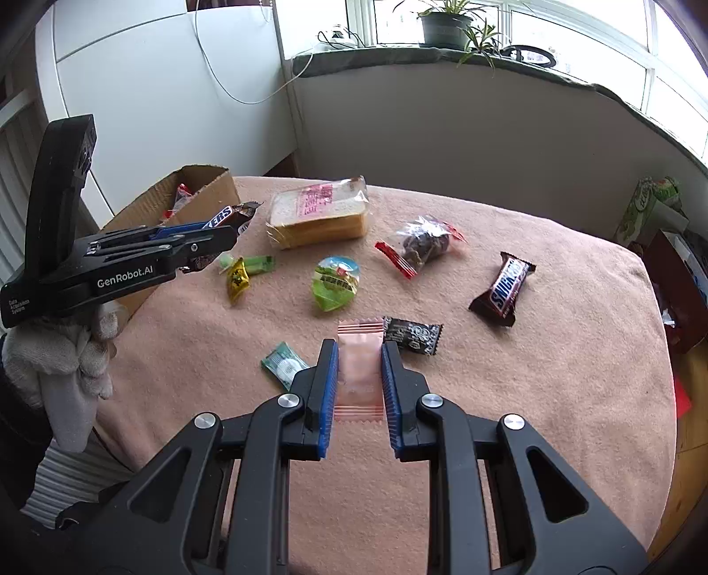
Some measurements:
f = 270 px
From the viewpoint of this photo, the spot at pixel 247,298 is 24.8 cm away.
The spot at pixel 448,86 is farther from the camera than the spot at pixel 428,431 by 46.0 cm.
Comparing the spot at pixel 425,337 and the spot at pixel 529,446, the more distant object is the spot at pixel 425,337.
From the viewpoint of this photo, the spot at pixel 282,185 is 38.5 cm away.
The image puts the spot at pixel 402,479 at a depth of 13.6 cm.
